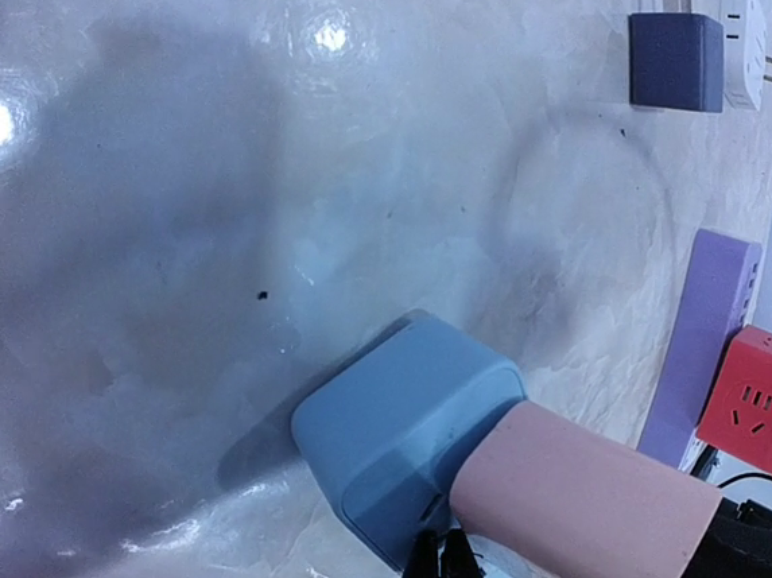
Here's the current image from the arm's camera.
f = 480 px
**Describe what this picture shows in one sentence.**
A light blue block and a pink block sit near a black gripper on a shiny, marbled surface, with purple, red, white and dark blue objects along the right side.

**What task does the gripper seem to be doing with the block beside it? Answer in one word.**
Grasping

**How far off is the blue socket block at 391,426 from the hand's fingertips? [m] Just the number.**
0.035

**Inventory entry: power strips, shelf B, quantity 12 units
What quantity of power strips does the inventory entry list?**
The entry lists 12 units.

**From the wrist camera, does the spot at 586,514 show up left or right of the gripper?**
right

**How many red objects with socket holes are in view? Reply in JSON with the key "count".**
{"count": 1}

